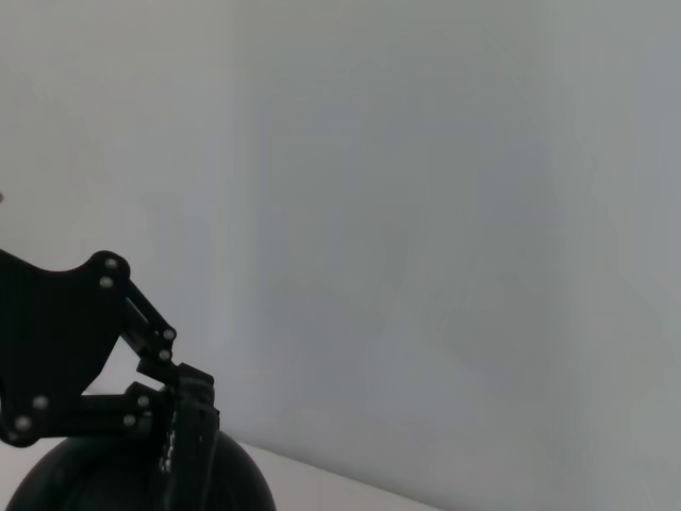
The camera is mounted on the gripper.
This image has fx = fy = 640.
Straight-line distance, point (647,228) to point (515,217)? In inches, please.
3.0 inches

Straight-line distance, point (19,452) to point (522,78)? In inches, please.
23.2 inches

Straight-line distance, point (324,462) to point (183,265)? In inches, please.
8.8 inches

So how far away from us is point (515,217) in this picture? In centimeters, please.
40.2 centimeters

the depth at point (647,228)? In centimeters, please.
35.8 centimeters

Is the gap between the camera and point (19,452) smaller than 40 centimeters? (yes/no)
No

